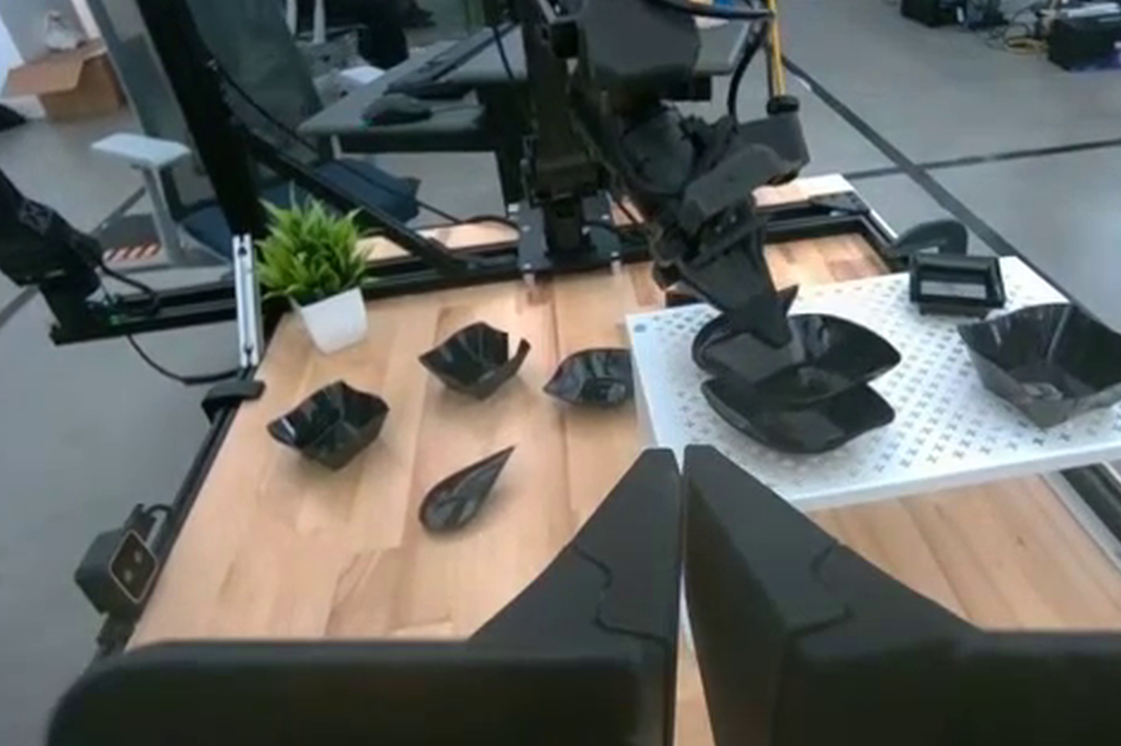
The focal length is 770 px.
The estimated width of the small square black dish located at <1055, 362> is 92 mm.
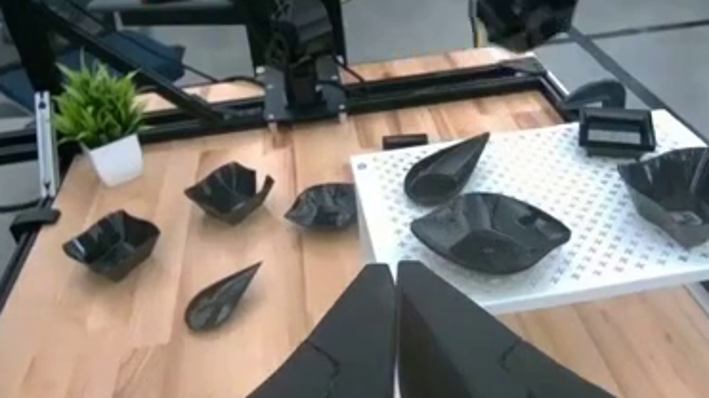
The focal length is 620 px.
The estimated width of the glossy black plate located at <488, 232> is 87 mm.
